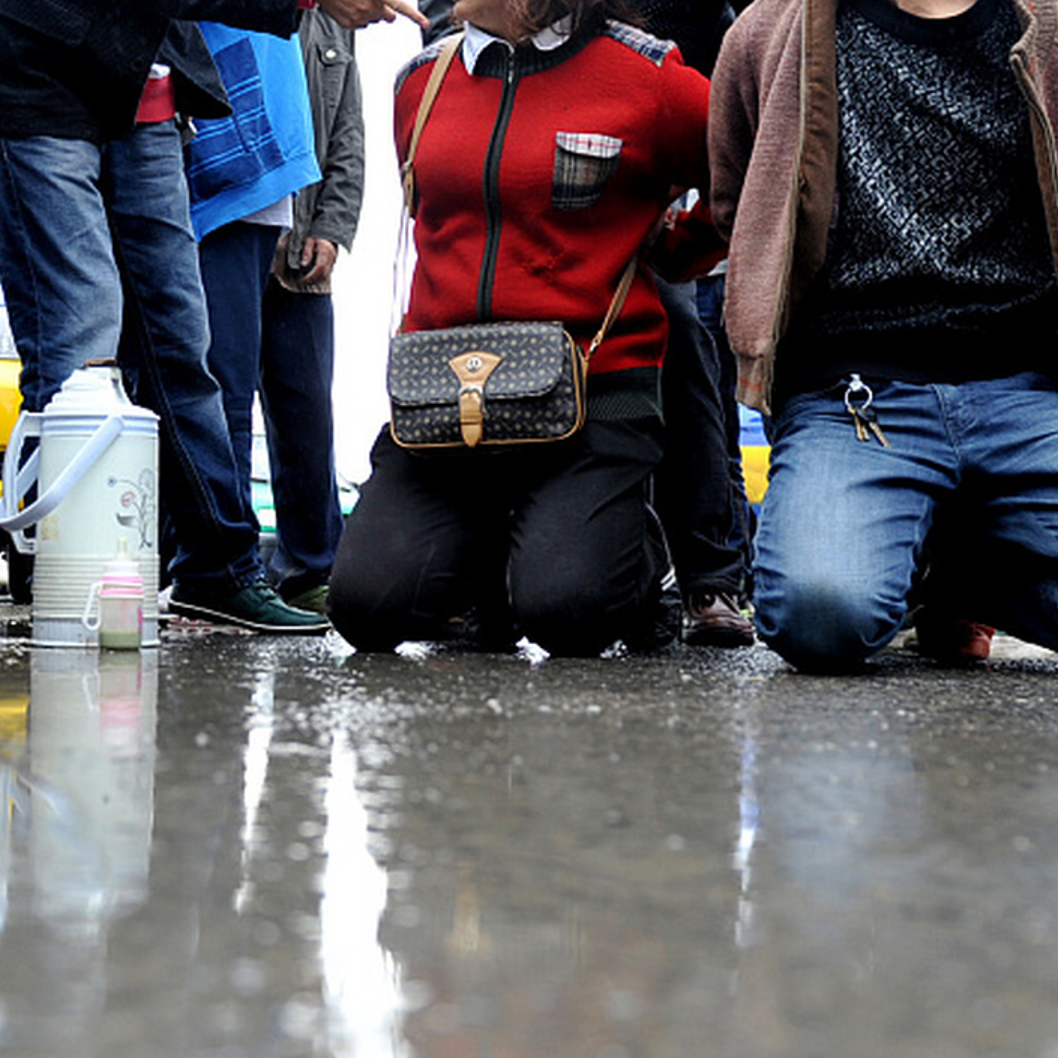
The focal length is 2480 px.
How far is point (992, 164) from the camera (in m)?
3.239
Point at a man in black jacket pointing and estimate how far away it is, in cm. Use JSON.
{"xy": [134, 24], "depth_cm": 372.9}
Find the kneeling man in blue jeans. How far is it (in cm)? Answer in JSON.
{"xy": [944, 263], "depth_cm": 323.0}
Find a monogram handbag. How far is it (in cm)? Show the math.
Position in the image: (488, 359)
Edge pixels: (431, 71), (513, 444)
Size in pixels = √((513 - 431)² + (444 - 71)²) = 382 px
Physical size ≈ 52.8 cm
Depth = focal length · physical size / size in pixels = 2480 · 52.8 / 382 = 342.8 cm
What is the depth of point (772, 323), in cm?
322.7
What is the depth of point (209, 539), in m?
3.879
